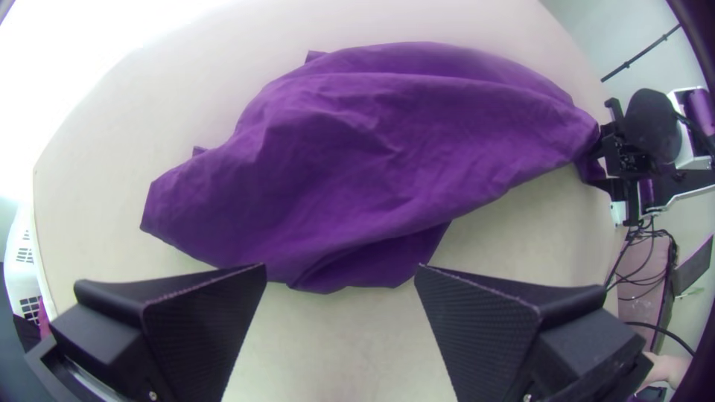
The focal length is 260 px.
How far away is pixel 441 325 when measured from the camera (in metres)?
0.085

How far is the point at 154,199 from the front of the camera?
0.545 ft

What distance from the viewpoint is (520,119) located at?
200 millimetres

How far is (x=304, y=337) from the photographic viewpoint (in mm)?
218

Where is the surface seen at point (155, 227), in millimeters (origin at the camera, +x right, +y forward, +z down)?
(-148, 168, 17)

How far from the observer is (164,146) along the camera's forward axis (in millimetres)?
234

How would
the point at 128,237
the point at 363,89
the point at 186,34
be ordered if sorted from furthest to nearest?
the point at 186,34 → the point at 128,237 → the point at 363,89

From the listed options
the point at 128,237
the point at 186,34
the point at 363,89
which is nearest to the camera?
the point at 363,89

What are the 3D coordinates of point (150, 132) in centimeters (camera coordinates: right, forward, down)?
(-22.4, 23.6, -8.8)

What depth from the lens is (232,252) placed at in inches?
7.31

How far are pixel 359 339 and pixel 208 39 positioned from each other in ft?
1.319

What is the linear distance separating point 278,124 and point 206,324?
13.5 centimetres

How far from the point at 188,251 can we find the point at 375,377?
21.1 centimetres

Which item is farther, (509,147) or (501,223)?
(501,223)

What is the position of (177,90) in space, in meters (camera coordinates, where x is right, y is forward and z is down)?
(-0.197, 0.244, -0.141)

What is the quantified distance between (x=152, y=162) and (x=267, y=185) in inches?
6.90

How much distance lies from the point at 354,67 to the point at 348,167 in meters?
0.095

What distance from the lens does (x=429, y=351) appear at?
22.2cm

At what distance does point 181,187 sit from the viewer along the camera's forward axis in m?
0.167

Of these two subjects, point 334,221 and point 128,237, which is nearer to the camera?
point 334,221

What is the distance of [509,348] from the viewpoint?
0.047 metres

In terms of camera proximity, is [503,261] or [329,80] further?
[503,261]

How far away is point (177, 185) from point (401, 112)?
7.05 inches
